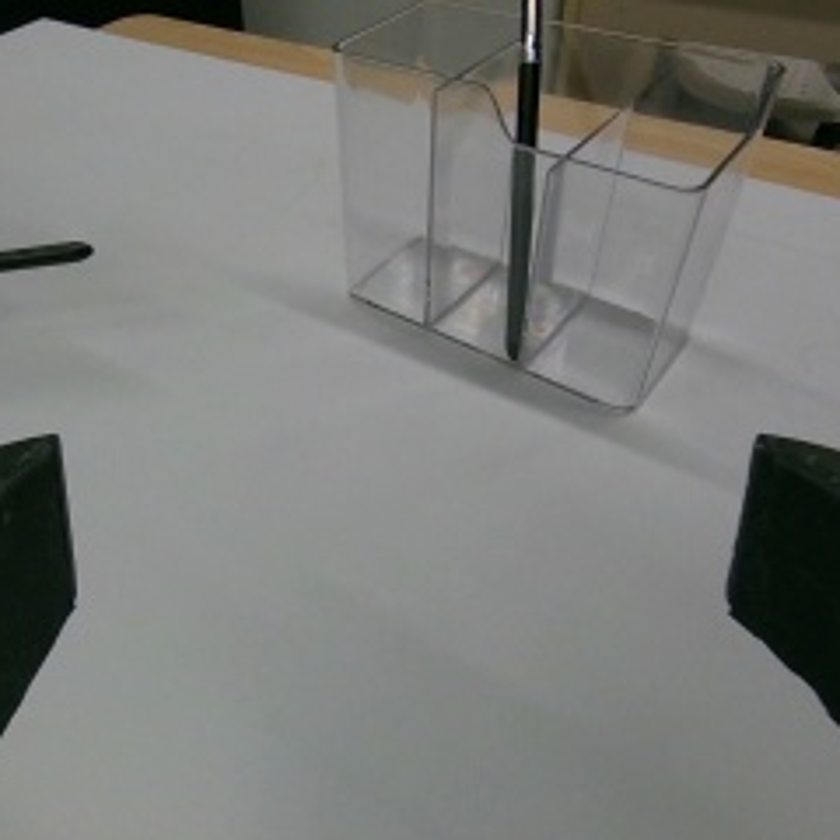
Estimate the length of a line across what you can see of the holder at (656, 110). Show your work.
Physical size ~ 13.0 cm
Opposite edges: (341, 108), (716, 244)
Size in pixels = sqrt((716 - 341)**2 + (244 - 108)**2) = 399 px
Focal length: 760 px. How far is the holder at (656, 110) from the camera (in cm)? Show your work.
Depth = focal length * physical size / size in pixels = 760 * 13.0 / 399 = 24.8 cm
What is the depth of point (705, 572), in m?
0.217
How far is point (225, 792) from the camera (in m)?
0.181
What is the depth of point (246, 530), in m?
0.237
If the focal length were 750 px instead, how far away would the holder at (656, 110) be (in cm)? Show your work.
Depth = focal length * physical size / size in pixels = 750 * 13.0 / 399 = 24.4 cm
